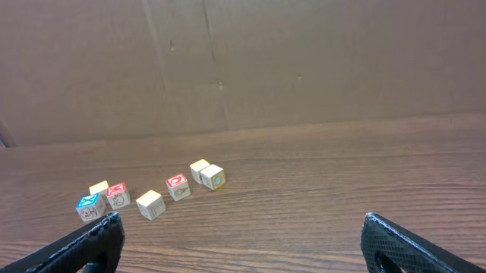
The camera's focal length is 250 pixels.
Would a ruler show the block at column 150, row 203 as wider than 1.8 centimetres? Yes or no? yes
